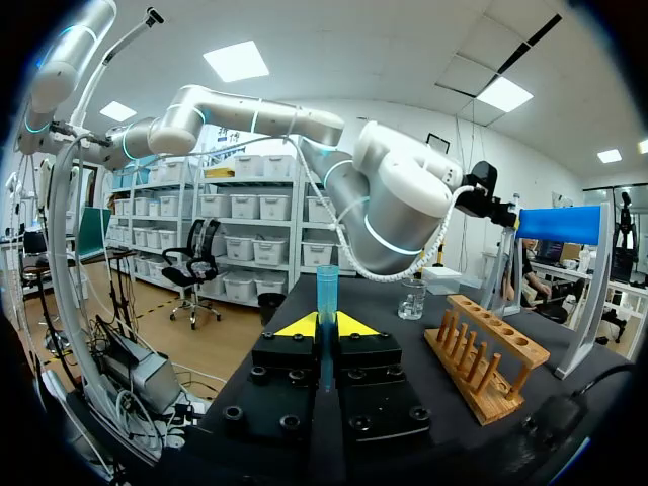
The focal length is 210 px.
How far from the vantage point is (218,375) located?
100.2 centimetres

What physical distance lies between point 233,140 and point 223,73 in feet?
3.205

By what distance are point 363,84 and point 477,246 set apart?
2.505 metres

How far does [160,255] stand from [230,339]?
77.43 inches

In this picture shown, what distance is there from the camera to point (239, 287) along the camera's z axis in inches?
77.52

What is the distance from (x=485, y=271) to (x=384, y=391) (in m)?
2.978

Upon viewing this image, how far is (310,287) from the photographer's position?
0.665m

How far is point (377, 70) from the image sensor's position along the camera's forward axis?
5.655 ft

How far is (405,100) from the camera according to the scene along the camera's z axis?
2.225 metres

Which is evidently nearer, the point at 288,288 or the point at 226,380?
the point at 226,380

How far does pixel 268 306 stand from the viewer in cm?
172.4

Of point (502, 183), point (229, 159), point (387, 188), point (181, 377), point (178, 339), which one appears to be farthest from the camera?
point (502, 183)

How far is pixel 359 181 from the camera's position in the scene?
36.8cm

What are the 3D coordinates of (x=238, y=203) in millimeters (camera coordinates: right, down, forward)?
(-892, -339, 1977)

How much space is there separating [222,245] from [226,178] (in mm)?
698

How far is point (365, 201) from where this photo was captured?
1.114 ft

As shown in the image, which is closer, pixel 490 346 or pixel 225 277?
pixel 490 346

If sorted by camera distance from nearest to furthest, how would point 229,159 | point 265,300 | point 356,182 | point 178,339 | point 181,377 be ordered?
point 356,182 → point 181,377 → point 178,339 → point 265,300 → point 229,159

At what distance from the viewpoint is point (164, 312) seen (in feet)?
5.265

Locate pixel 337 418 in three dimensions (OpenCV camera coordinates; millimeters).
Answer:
(10, 192, 165)

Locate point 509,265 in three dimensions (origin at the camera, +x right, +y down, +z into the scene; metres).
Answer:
(0.395, 0.062, 0.336)

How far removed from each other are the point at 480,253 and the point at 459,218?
606mm

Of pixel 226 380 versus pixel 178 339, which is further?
pixel 178 339
